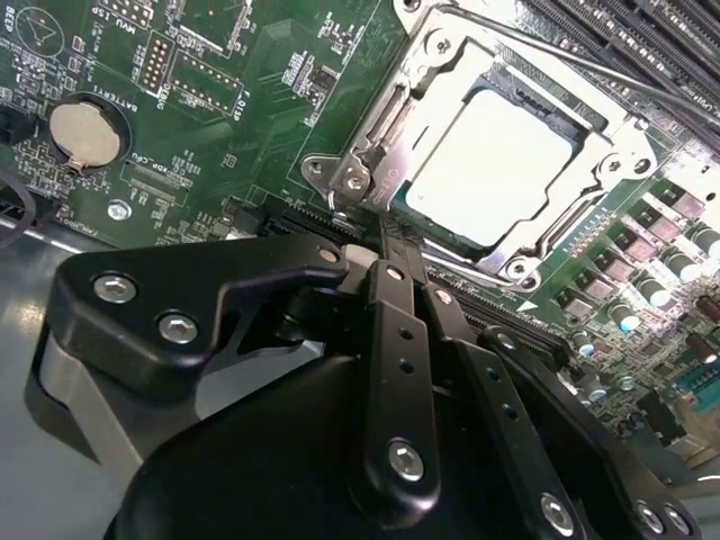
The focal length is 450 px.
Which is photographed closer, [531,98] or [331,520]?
[331,520]

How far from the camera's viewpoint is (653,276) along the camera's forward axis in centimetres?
17.4

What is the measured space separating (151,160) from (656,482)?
0.158 metres

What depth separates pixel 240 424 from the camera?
0.064 meters

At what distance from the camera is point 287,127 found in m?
0.139

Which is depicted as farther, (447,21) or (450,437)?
(447,21)

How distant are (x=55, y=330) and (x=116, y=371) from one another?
0.012 m

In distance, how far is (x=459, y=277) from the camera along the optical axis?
0.568 feet

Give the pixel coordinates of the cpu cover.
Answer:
(444, 79)

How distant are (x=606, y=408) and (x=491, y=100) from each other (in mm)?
174

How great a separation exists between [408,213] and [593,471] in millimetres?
92

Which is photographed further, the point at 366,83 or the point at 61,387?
the point at 366,83

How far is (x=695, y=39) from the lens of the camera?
0.126 metres

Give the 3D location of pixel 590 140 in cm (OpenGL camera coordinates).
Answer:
(7.1, 3.9, -13.6)

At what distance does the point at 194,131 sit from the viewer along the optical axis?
139 mm

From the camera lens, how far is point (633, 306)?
181mm

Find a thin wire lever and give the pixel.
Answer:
(608, 73)

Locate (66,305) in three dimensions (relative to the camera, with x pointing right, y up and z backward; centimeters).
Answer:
(-4.3, -0.6, -6.6)

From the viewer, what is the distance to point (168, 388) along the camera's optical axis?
0.068 metres

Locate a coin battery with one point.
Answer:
(84,135)
